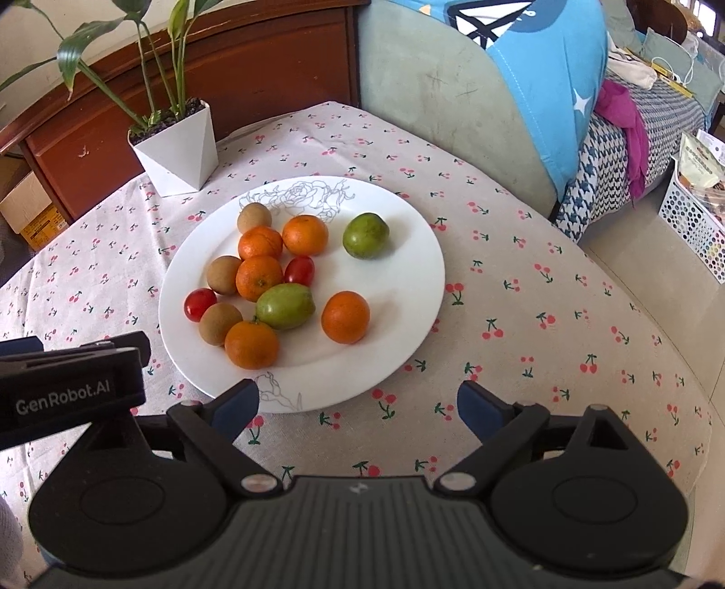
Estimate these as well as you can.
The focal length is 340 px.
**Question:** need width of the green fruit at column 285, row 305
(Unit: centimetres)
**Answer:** About 3.5 cm across.

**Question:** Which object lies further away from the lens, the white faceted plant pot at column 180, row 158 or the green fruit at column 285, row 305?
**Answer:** I'd go with the white faceted plant pot.

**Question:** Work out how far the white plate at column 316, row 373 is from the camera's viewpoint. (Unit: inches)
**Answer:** 7.4 in.

